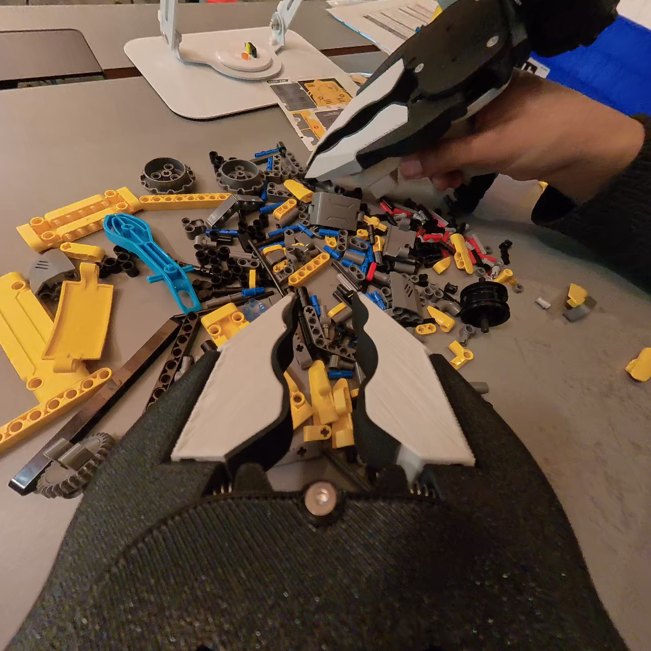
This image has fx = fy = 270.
Is point <344, 425> further away from the camera than point <140, 234>? Write 1 for yes and 0 for no.
=> 0
What distance is point <400, 103> from the camera at in cm? Tell me briefly.
=> Estimated at 18 cm.
Please verify whether the lens is less than 40 cm from point <432, 262>. Write 1 for yes and 0 for no.
=> 1
please estimate depth for point <610, 17>
Use cm. Tell me briefly.
=> Somewhere near 14 cm.
Need depth of point <200, 206> from the camera. Use cm. Tell me briefly.
=> Roughly 22 cm.
How far is point <140, 234> away from point <501, 123> in cm? Tell me briefly.
=> 26 cm
How far is point <344, 425> away from point <432, 262> in cm? Tell me briefly.
=> They're about 15 cm apart.
